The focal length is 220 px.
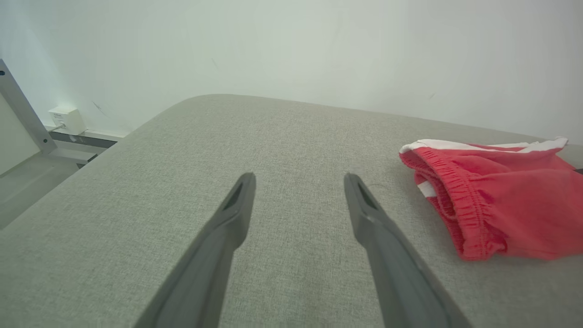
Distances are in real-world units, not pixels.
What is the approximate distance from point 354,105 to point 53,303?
63.8cm

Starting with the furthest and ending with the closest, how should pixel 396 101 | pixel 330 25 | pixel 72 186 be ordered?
pixel 396 101
pixel 330 25
pixel 72 186

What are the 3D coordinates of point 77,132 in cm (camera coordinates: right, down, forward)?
(-76.7, -14.7, 75.8)

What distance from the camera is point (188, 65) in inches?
23.75

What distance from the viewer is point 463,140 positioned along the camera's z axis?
33.6cm

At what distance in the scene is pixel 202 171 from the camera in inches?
9.97

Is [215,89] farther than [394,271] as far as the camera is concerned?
Yes

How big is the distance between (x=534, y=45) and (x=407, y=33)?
285 millimetres

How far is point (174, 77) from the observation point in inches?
24.76

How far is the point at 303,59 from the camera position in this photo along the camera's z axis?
558 mm

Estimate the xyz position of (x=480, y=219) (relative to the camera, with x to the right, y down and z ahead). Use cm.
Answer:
(13.9, 3.4, 15.8)

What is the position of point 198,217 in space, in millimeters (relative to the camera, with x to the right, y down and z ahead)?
(-87, 42, 206)

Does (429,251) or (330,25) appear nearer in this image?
(429,251)

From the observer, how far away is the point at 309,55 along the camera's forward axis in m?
0.551

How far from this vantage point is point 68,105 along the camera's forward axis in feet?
2.430

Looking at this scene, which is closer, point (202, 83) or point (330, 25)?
point (330, 25)

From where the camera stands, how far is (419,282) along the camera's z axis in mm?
60

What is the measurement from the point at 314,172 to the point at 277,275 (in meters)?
0.121

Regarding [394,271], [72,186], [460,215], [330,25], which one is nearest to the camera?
[394,271]

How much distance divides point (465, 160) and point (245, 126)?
273 mm

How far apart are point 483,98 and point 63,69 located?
1226 mm

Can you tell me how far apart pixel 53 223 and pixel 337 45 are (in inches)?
23.26

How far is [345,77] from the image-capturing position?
568mm
